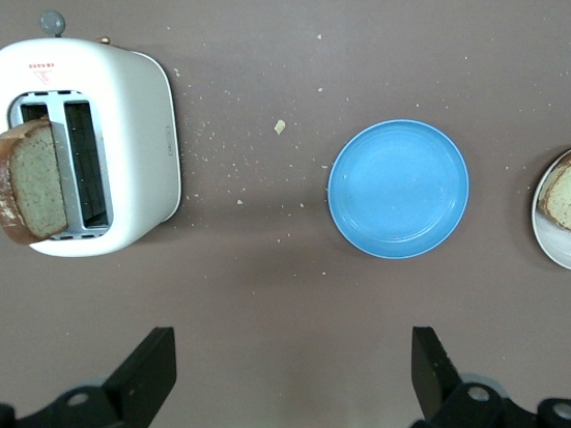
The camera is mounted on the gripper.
**Question:** Is the toaster at (104, 95) closer to the camera or farther from it than the blue plate at (398, 181)?
**Answer:** Closer

**Question:** Straight-line distance from the fingertips of the gripper to the slice at (23, 181): greater than 60 cm?
**Answer:** No

**Question:** Please indicate whether the gripper jaws are to the right or left of the blue plate at (398, 181) in the image.
**Answer:** Left

**Question:** To get to the blue plate at (398, 181) in this view, which way must the toaster at (104, 95) slide, left or right?
**Answer:** Right

